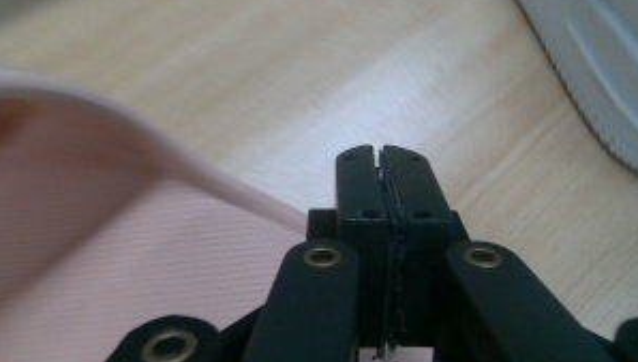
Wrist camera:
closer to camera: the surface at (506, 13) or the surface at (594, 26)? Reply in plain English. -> Of the surface at (506, 13) and the surface at (594, 26), the lower depth value goes to the surface at (594, 26).
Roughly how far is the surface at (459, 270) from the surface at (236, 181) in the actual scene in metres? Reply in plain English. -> Straight-line distance, the surface at (459, 270) to the surface at (236, 181): 0.111 metres.
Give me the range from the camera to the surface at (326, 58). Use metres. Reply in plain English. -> Looking through the camera, the surface at (326, 58) is about 0.193 metres away.
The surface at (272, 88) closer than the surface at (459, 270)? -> no
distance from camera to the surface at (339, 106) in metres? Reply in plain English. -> The distance from the camera to the surface at (339, 106) is 0.184 metres.
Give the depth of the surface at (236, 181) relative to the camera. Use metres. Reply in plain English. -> The camera is separated from the surface at (236, 181) by 0.167 metres.
